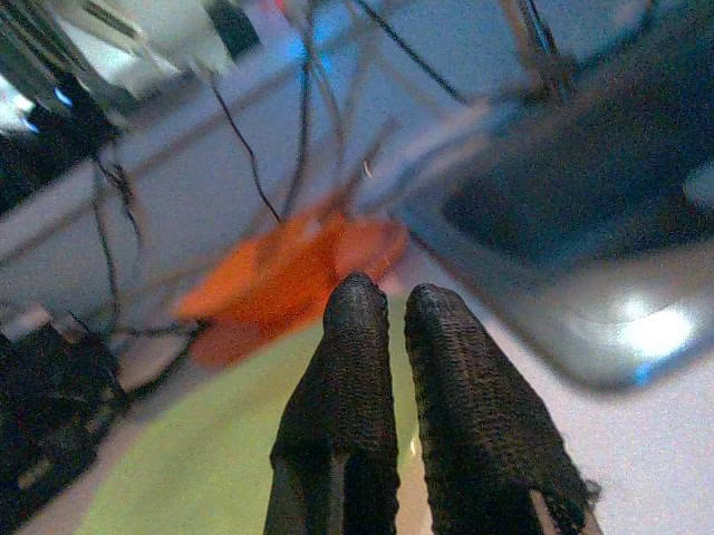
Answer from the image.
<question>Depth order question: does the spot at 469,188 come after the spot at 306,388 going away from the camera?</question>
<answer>yes</answer>
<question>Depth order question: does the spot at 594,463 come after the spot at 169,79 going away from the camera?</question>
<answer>no</answer>
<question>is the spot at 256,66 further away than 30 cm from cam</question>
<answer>yes</answer>
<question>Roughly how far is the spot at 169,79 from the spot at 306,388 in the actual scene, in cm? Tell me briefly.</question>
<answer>Somewhere around 51.0 cm.</answer>
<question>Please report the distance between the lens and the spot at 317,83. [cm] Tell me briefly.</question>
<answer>Roughly 53.1 cm from the viewpoint.</answer>
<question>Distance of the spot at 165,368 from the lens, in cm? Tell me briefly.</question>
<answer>Approximately 46.4 cm.</answer>
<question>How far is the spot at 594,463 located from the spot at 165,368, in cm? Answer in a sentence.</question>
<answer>My estimate is 42.7 cm.</answer>
